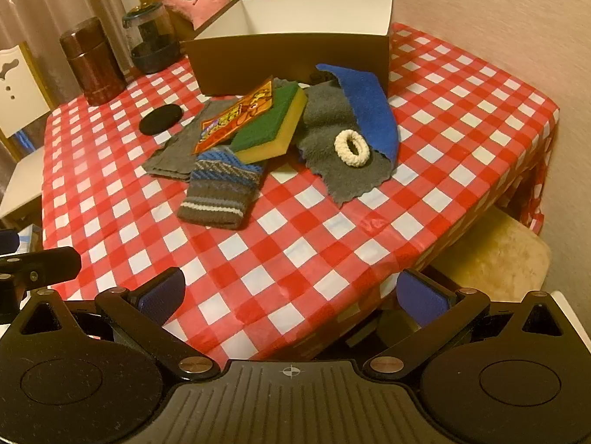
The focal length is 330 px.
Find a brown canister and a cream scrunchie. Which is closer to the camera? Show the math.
Brown canister: pixel (86, 49), depth ≈ 55.3 cm
Cream scrunchie: pixel (348, 157), depth ≈ 39.5 cm
Compare the depths: 39.5 < 55.3
Closer: cream scrunchie
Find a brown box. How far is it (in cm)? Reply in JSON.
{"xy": [266, 35], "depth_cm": 44.3}
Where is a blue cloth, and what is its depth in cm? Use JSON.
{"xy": [372, 111], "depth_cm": 42.1}
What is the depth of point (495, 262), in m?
0.484
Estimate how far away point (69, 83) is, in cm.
129.6
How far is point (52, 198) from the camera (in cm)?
46.3
